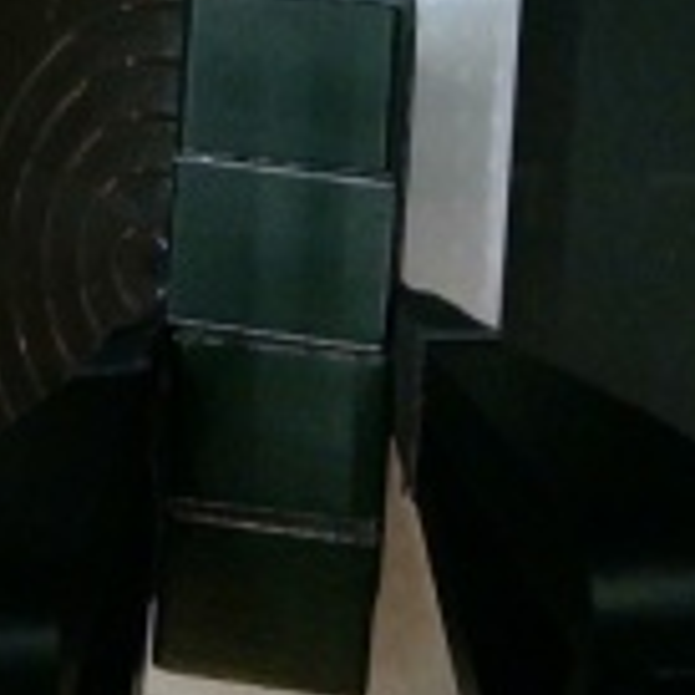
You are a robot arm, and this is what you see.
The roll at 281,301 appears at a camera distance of 130 millimeters.
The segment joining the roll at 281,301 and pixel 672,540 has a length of 67 millimeters.
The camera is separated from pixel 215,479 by 132 millimeters.
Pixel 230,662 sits 135 millimeters from the camera.
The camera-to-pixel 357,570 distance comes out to 134 millimeters.
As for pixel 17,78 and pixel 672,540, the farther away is pixel 17,78.
